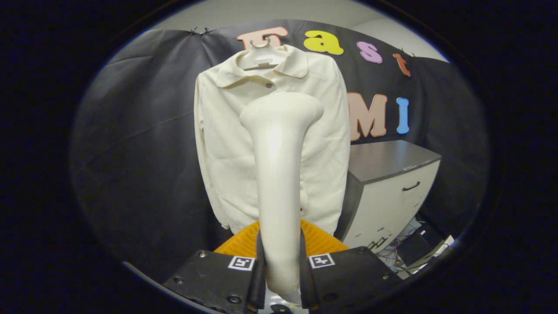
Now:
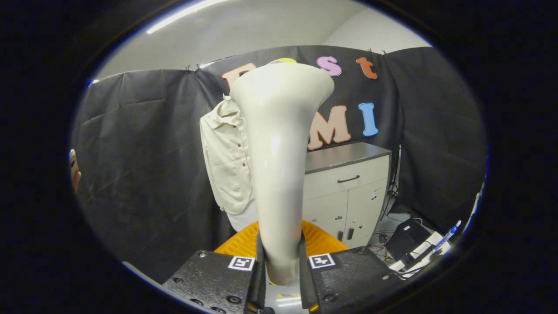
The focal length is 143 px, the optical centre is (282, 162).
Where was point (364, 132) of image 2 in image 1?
[398, 129]
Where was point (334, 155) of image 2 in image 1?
[393, 155]
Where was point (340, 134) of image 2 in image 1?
[377, 128]
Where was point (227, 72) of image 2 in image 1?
[246, 34]
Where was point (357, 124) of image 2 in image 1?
[393, 119]
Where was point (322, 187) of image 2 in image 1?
[387, 200]
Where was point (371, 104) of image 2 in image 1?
[406, 101]
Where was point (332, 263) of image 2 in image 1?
on the gripper
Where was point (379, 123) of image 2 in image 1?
[411, 122]
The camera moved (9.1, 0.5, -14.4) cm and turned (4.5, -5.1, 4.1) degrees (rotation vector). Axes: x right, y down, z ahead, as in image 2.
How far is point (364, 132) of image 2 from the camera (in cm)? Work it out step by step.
In image 1: (398, 129)
Lens distortion: too large to triangulate
Estimated depth ≈ 45.2 cm
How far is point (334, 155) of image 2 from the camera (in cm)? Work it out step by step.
In image 1: (393, 155)
Lens distortion: too large to triangulate
Estimated depth ≈ 32.8 cm
